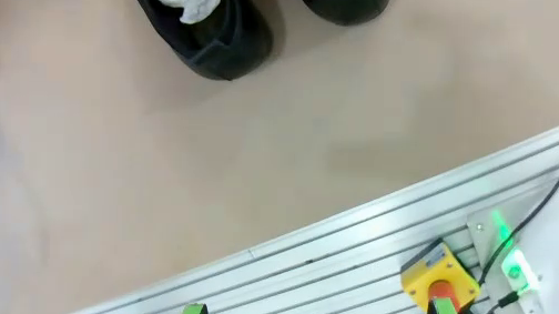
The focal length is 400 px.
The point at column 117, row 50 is 0.0 cm above the table.
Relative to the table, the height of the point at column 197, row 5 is 5.6 cm.
